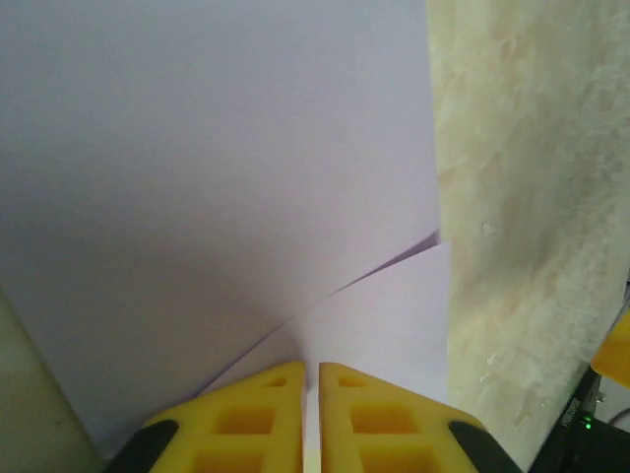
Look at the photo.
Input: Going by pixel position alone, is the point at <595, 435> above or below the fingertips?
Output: below
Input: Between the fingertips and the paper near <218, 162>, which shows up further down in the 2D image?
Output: the fingertips
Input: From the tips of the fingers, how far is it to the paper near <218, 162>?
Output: 56 mm
